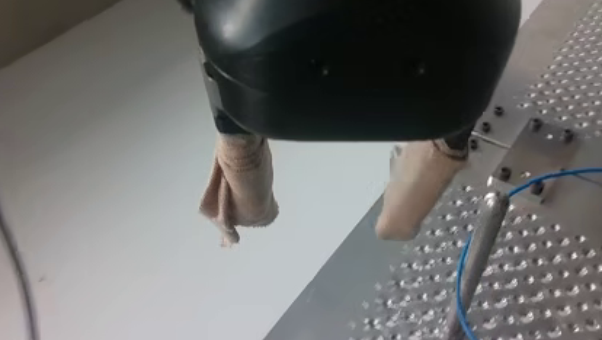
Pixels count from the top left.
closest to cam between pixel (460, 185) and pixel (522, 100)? That's pixel (460, 185).
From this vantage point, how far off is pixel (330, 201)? Maybe 44.6 centimeters.
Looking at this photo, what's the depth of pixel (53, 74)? It's 67.1 centimeters away.
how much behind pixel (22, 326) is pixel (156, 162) It's 12.4 centimeters farther away.
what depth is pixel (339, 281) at Looks like 36.3 centimeters.
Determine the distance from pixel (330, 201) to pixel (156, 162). It comes to 21.2 centimeters.
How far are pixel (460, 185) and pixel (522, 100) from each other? I'd say 14.6 centimeters.
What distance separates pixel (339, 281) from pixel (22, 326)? Estimated: 28.2 centimeters.
